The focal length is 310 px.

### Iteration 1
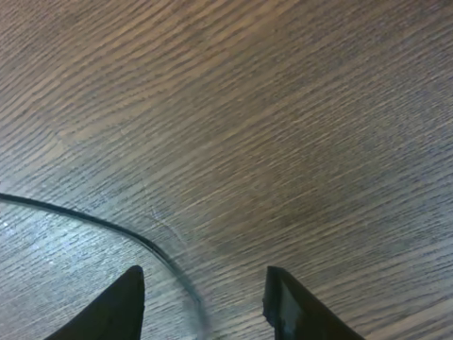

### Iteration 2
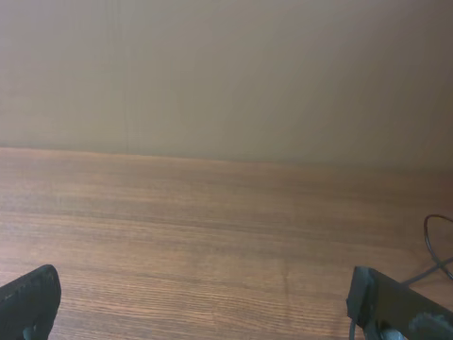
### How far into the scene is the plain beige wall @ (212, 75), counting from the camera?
The camera is separated from the plain beige wall @ (212, 75) by 22.8 inches.

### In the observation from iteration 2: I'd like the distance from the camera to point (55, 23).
Point (55, 23) has a depth from the camera of 21.4 inches.

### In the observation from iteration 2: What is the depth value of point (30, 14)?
The camera sees point (30, 14) at a depth of 21.1 inches.

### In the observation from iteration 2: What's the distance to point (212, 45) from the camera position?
Looking through the camera, point (212, 45) is about 21.9 inches away.

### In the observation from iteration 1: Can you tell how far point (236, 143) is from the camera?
In camera coordinates, point (236, 143) has a depth of 4.7 inches.

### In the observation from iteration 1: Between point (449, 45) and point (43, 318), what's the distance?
The straight-line distance between point (449, 45) and point (43, 318) is 7.8 inches.

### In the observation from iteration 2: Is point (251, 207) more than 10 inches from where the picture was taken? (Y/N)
Y

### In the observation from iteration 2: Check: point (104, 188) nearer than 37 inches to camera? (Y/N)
Y

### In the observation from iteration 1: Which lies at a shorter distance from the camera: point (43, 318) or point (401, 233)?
Comparing point (43, 318) with point (401, 233), the nearer to the camera is point (401, 233).

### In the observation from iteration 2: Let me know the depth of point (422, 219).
Point (422, 219) appears at a camera distance of 18.6 inches.

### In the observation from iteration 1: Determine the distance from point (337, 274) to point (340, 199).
Going straight from point (337, 274) to point (340, 199) covers 1.1 inches.

